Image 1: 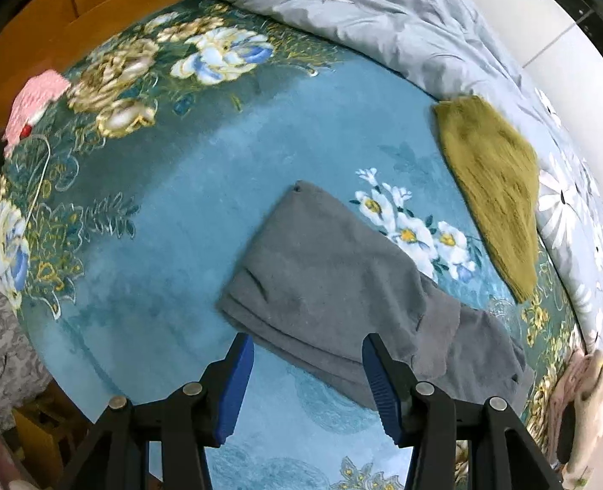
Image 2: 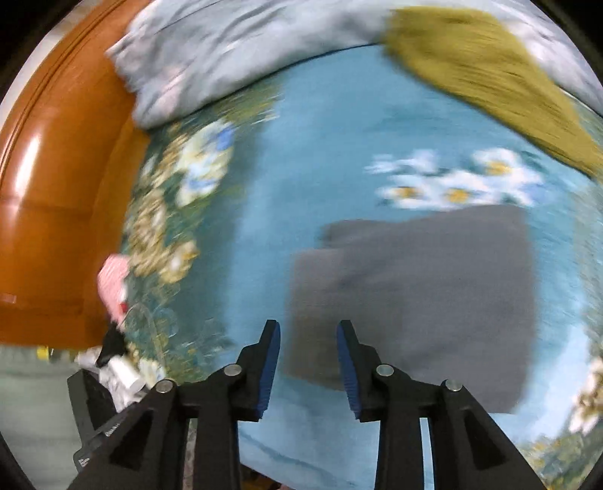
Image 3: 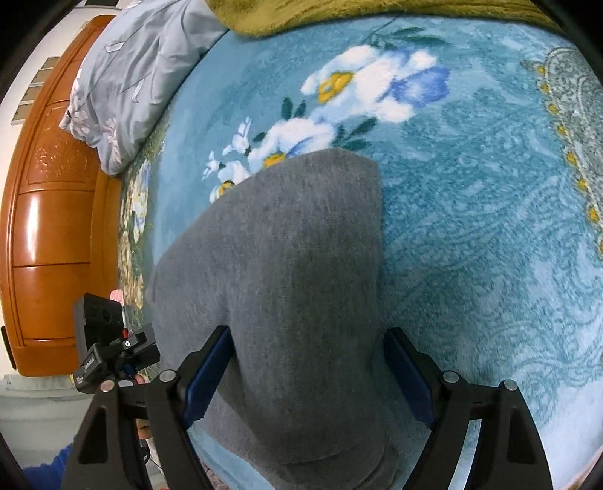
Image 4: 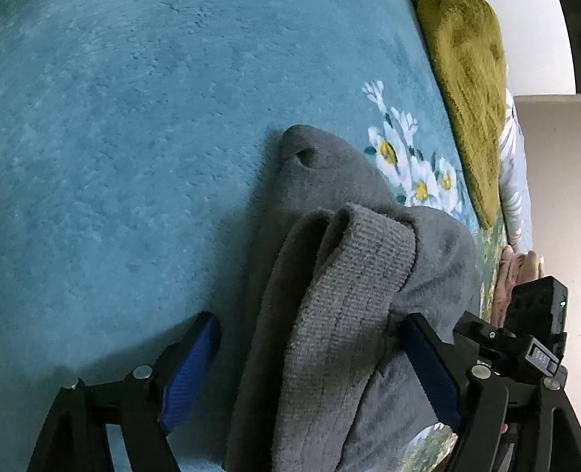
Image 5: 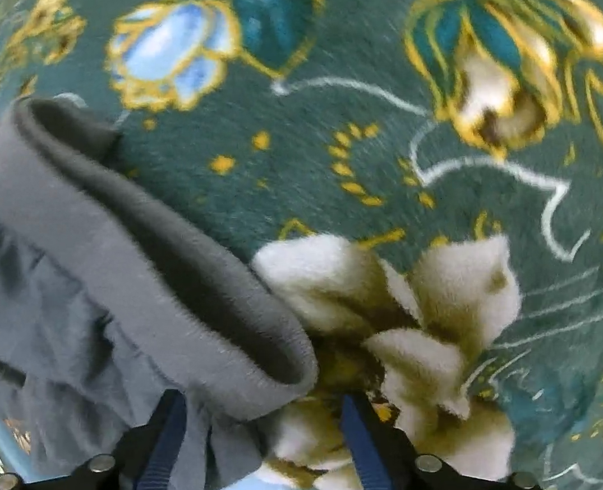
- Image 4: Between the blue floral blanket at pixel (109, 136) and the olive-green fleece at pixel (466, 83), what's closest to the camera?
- the blue floral blanket
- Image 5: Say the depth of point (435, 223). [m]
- about 0.121 m
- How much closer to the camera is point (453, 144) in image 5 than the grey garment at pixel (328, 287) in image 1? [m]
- 0.160 m
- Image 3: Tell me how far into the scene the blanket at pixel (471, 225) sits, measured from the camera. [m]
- about 0.086 m
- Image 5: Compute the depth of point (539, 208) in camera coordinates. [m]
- about 0.106 m
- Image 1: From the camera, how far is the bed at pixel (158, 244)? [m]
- about 0.267 m
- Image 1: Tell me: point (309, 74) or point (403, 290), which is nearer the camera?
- point (403, 290)
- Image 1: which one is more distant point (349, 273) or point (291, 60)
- point (291, 60)
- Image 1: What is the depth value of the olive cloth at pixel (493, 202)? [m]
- about 0.346 m
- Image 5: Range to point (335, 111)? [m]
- about 0.127 m
